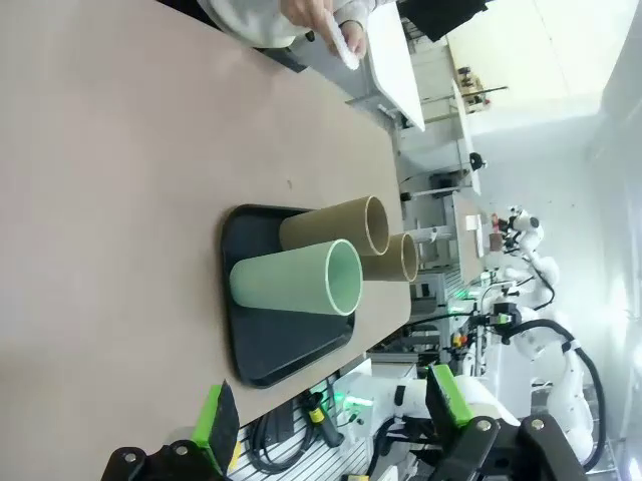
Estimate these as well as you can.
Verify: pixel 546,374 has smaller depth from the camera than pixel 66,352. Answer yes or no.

No.

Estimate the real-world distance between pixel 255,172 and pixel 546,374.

The estimated distance from pixel 546,374 to pixel 255,172 is 5.744 m.

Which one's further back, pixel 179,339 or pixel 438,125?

Looking at pixel 179,339 and pixel 438,125, the one further back is pixel 438,125.

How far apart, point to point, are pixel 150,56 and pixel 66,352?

Straight-line distance, pixel 150,56 to pixel 66,352: 0.359 m.

